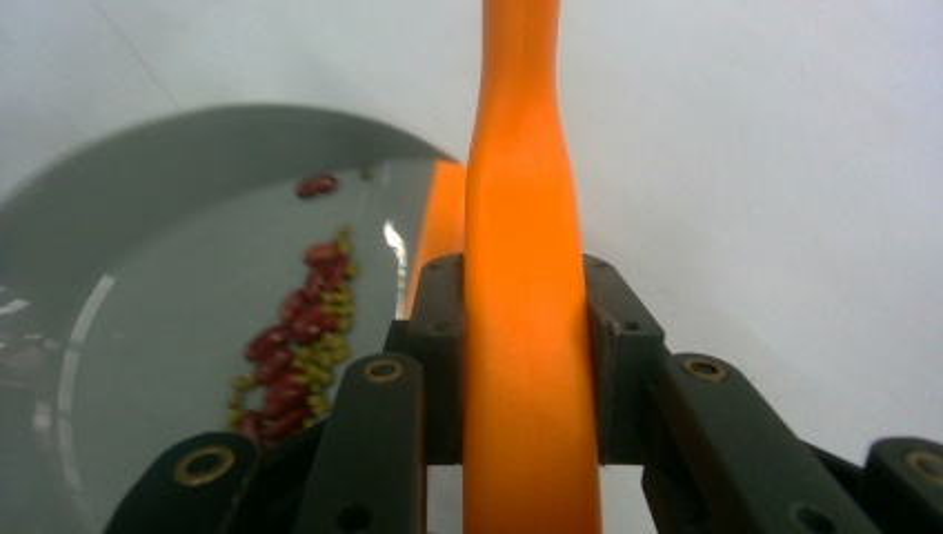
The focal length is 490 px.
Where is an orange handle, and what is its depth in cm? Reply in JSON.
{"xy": [532, 466], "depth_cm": 7.5}
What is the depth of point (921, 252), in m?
0.169
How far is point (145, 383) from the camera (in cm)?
16.8
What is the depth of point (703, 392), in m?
0.065
